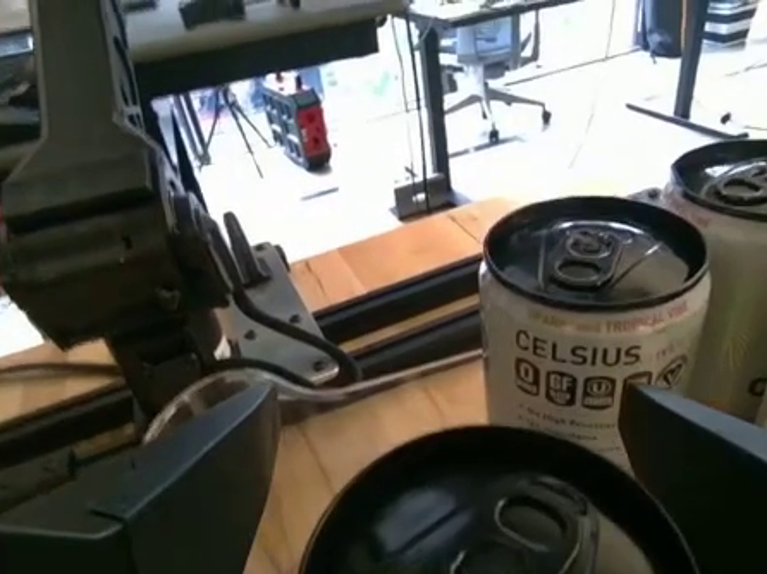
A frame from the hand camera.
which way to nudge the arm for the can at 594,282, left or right To grasp the can at 594,282, the jaws have to slide right.
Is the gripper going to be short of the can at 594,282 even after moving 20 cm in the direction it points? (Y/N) N
